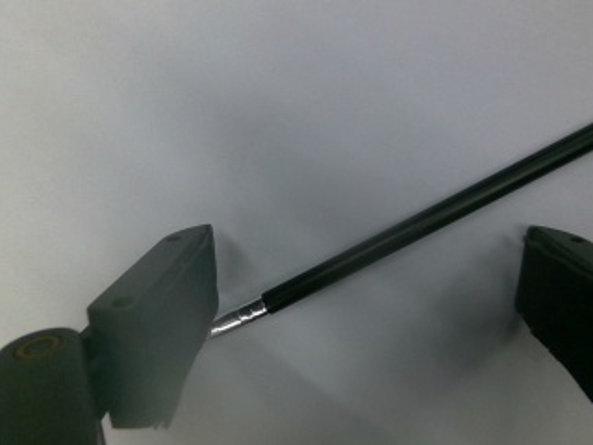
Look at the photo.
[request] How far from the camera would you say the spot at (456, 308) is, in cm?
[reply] ~10.1 cm
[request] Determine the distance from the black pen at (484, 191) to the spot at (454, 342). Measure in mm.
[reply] ~40 mm
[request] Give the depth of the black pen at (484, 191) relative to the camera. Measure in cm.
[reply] ~9.4 cm
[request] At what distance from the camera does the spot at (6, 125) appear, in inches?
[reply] ~4.5 in
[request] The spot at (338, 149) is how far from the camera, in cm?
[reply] ~10.0 cm
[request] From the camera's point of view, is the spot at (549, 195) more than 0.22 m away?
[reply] no
